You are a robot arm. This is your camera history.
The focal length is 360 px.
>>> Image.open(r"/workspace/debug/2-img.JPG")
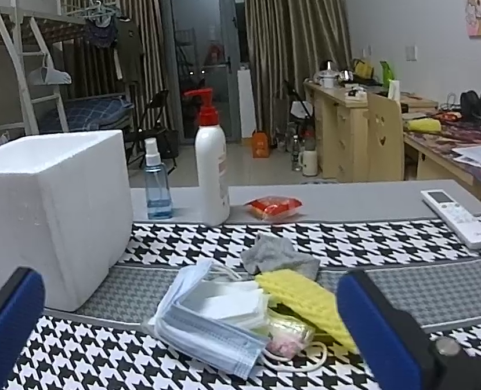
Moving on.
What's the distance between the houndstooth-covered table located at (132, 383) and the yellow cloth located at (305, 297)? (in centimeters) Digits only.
16.6

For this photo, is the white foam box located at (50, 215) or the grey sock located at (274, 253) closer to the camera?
white foam box

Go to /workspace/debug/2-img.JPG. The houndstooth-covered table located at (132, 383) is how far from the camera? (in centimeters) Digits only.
25.6

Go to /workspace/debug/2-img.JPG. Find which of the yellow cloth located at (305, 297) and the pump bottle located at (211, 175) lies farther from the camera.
pump bottle

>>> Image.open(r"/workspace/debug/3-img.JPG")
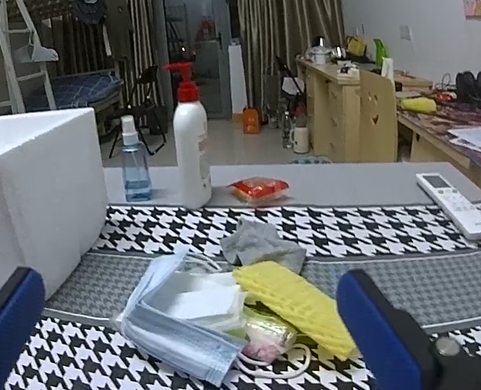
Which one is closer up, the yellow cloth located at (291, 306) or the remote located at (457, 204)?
yellow cloth

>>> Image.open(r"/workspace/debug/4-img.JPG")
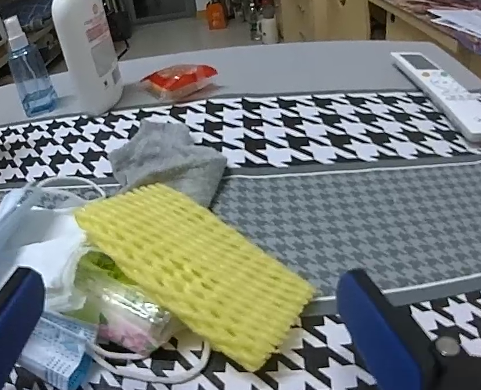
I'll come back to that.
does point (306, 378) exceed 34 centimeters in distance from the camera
no

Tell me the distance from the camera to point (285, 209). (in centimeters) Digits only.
23.4

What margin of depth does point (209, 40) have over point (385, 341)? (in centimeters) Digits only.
279.4

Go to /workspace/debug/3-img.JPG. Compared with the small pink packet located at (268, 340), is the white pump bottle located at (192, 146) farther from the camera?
yes

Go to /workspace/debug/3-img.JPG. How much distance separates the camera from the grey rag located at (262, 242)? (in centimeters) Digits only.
40.3

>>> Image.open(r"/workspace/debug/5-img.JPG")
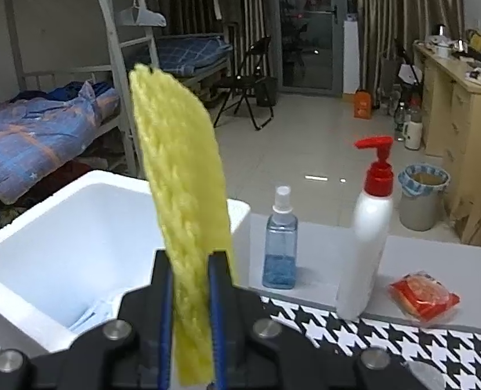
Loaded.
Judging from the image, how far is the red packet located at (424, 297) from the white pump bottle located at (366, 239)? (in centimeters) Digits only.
13.0

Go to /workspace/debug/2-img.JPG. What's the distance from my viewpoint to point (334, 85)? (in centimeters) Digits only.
280.8

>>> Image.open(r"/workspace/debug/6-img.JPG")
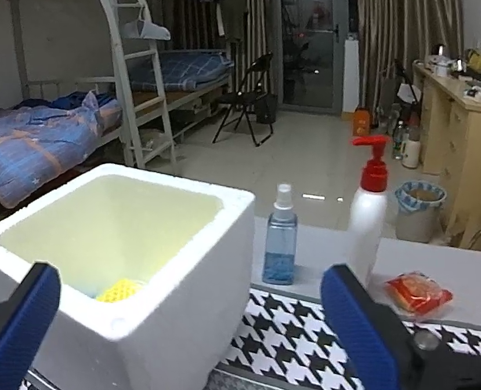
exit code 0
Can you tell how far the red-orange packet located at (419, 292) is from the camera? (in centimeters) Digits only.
37.9

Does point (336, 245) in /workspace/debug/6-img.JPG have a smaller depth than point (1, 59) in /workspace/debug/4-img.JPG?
yes

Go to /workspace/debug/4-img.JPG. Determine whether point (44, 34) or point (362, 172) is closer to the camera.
point (362, 172)

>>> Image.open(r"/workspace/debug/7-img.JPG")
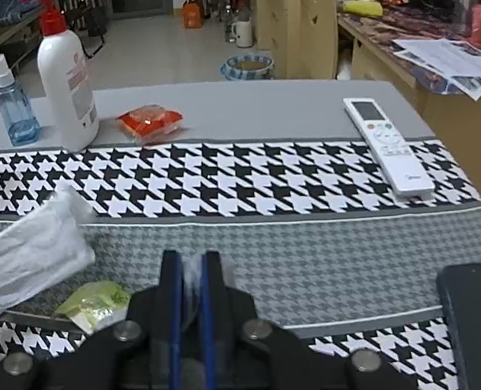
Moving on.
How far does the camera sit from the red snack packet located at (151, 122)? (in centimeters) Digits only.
40.6

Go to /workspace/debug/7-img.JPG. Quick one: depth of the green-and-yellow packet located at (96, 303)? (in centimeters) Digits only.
22.3

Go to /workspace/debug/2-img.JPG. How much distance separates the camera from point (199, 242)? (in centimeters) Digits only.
49.2

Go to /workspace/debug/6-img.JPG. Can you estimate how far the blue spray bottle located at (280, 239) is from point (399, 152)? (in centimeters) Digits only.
267.2

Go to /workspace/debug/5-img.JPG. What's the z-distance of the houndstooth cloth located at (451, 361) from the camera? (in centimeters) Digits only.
30.3

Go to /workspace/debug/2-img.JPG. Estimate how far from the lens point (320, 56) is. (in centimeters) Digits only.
370.3

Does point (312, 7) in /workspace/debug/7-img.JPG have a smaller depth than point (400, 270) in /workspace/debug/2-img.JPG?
no

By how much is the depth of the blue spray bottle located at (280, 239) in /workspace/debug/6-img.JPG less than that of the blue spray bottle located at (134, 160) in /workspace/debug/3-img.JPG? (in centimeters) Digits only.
9.7

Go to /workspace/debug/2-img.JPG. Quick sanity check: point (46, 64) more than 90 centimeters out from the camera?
yes

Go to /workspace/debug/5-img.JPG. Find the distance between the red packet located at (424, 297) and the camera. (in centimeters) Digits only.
35.8

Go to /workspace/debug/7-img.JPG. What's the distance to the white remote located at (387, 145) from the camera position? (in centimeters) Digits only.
38.5

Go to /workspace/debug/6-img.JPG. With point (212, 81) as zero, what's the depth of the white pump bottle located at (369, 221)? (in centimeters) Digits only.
-304.4

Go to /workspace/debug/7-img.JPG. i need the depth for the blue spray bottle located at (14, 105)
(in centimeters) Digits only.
38.7

